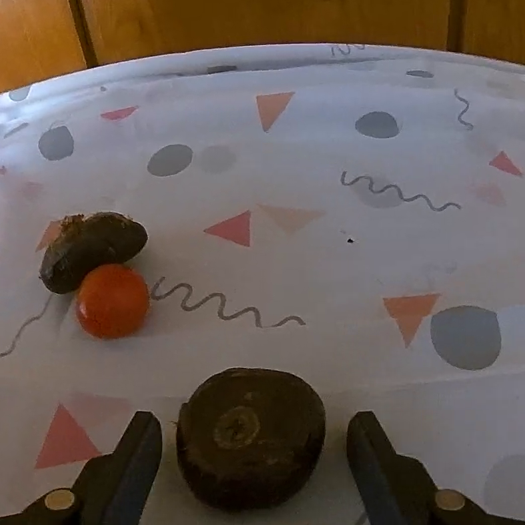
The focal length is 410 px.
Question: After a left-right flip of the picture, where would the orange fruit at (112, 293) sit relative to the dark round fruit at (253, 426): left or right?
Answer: right

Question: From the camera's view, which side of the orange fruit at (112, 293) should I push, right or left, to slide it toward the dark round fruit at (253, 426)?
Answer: left

